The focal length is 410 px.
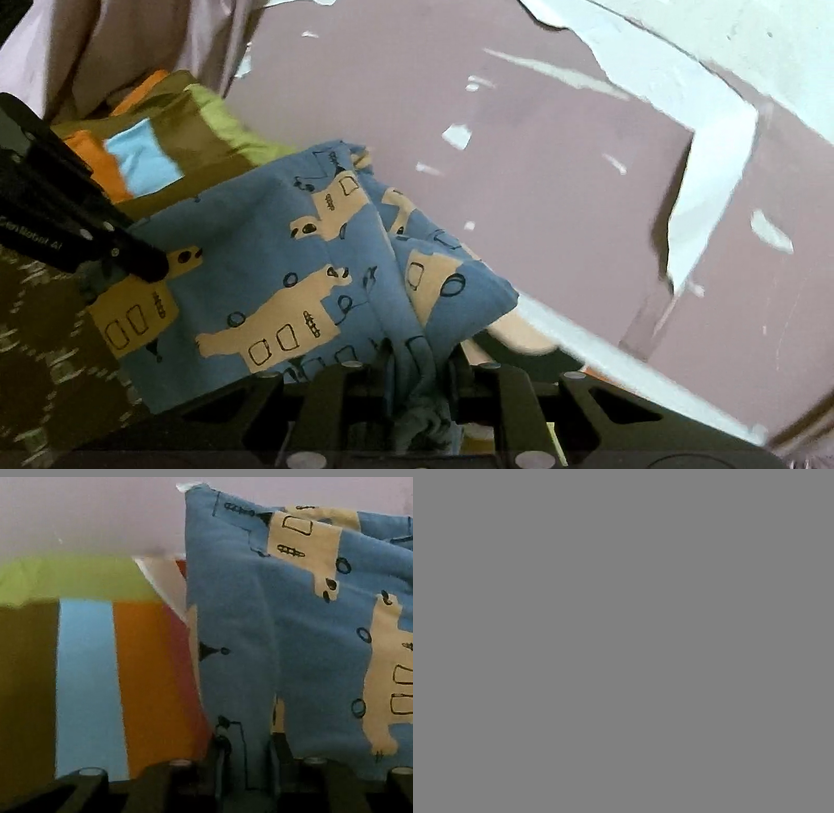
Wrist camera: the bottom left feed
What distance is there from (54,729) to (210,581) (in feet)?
0.458

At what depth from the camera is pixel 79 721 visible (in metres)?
0.247

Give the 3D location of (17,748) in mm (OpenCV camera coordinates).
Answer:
(-117, 63, 228)

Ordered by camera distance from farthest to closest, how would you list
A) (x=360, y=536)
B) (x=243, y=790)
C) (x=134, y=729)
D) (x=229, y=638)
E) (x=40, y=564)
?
1. (x=40, y=564)
2. (x=134, y=729)
3. (x=360, y=536)
4. (x=229, y=638)
5. (x=243, y=790)

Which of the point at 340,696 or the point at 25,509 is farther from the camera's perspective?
the point at 25,509

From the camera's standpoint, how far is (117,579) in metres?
0.324

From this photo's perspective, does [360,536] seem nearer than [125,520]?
Yes

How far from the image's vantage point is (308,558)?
202mm

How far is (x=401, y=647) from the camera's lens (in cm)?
19.6

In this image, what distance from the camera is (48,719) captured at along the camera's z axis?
0.244 m

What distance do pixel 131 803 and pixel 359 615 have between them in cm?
15.5

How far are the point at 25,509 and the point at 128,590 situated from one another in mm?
133

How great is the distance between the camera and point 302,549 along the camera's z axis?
0.204 m

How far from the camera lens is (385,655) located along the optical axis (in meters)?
0.194

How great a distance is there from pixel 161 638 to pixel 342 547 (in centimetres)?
14.7

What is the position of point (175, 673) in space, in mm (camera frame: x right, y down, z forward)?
(-21, 19, 283)

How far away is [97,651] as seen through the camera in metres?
0.279

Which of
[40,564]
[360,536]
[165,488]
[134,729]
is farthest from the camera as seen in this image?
[165,488]

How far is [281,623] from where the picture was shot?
17.8 centimetres

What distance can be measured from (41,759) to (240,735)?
0.471ft

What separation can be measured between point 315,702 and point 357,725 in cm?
2.5

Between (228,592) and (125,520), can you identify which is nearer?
(228,592)

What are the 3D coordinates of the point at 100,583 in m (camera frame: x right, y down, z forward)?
(-0.085, -0.048, 0.317)
